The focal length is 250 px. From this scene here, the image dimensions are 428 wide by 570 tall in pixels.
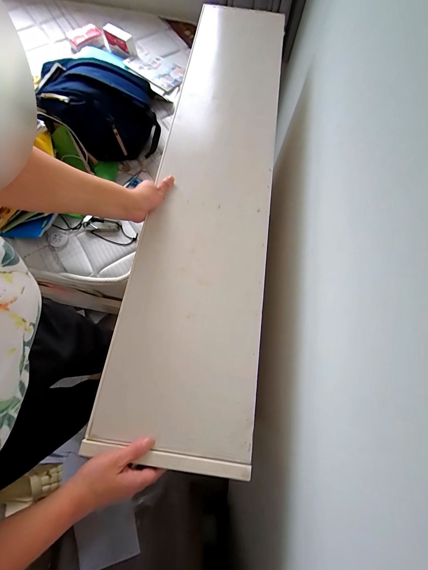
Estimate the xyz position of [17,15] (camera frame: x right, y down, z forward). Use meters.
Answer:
(-1.006, -1.375, 1.245)

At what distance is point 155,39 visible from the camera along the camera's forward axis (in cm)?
128.7

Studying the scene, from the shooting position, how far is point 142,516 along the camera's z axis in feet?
3.233

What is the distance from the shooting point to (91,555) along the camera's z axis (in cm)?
95.7

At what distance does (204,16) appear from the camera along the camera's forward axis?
84.3cm

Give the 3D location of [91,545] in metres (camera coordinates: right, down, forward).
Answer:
(-0.466, 0.990, 0.963)

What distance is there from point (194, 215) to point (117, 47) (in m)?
1.187

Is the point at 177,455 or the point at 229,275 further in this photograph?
the point at 229,275

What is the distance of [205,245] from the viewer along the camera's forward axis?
1.702 ft

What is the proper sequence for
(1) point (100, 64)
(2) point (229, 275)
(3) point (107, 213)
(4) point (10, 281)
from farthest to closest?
1. (1) point (100, 64)
2. (2) point (229, 275)
3. (3) point (107, 213)
4. (4) point (10, 281)

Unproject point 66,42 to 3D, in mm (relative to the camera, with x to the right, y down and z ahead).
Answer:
(-698, -1148, 1161)

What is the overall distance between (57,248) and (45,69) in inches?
28.37

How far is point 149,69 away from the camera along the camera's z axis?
1125 mm

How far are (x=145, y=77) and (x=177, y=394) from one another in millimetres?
1360

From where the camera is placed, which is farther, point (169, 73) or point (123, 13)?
point (123, 13)

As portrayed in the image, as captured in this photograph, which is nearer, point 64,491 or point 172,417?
point 64,491

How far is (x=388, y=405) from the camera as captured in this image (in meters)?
1.105

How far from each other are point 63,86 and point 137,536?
64.27 inches

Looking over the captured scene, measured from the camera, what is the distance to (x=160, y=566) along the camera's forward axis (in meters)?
0.950

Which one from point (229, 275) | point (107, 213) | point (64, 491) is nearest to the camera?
point (64, 491)

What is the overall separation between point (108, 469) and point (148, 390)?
0.115m

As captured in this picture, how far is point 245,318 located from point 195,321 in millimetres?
92

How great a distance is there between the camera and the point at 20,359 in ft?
0.760
